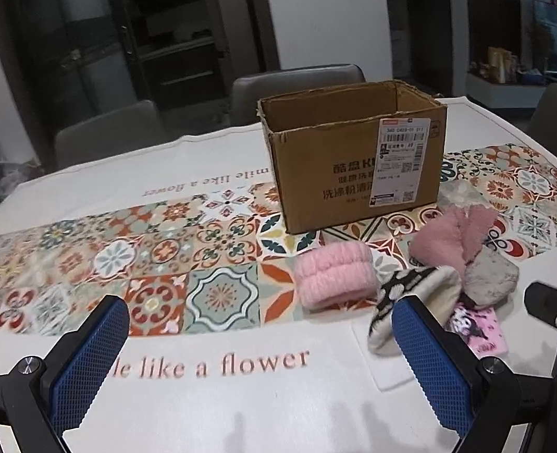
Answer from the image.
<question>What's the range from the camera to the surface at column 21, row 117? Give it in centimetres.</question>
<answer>Looks like 136.7 cm.</answer>
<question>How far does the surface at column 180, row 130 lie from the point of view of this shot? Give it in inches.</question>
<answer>Around 111.8 in.</answer>
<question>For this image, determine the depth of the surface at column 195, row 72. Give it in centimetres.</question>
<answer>Somewhere near 309.7 cm.</answer>
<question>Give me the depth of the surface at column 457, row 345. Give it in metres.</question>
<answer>The camera is 0.079 m from the surface at column 457, row 345.</answer>
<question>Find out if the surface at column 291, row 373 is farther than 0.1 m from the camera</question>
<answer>Yep.</answer>
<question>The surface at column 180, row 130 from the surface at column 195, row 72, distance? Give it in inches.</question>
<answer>31.1 in</answer>
